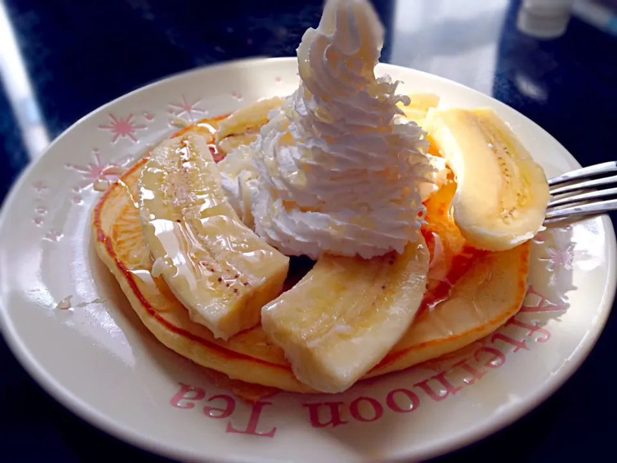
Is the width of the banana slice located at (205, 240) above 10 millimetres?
yes
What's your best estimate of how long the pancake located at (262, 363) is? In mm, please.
135
